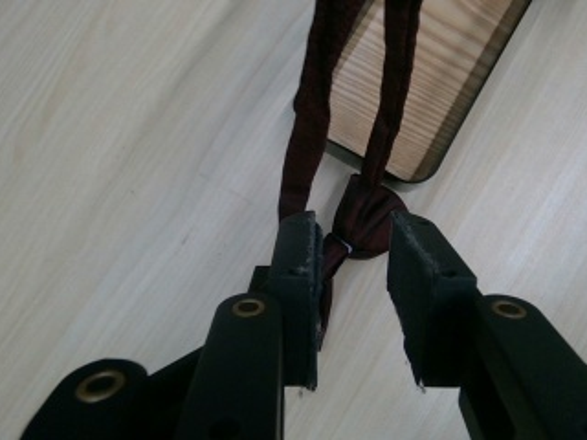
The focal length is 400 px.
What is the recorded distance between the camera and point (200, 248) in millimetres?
279

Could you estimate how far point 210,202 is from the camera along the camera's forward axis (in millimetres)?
283

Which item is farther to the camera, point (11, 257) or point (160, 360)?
point (11, 257)

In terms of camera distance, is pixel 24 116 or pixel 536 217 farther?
pixel 24 116

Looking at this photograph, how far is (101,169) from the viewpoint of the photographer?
29.4 cm

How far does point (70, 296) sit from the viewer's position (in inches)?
11.18

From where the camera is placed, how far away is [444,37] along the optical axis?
27.3 cm

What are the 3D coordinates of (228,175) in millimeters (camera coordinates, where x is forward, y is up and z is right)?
(285, 32, -46)

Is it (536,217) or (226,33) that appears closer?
(536,217)

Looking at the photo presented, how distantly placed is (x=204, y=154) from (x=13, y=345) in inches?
7.30

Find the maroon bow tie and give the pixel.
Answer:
(369, 213)

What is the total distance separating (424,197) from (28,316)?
28.7 cm

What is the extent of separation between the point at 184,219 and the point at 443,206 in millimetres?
180

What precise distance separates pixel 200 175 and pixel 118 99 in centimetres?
8.7

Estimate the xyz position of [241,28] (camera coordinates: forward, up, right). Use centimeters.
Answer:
(30.0, 14.4, -3.9)

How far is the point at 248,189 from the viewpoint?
28.2cm

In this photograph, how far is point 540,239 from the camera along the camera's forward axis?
0.848ft

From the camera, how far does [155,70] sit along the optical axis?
0.301 meters
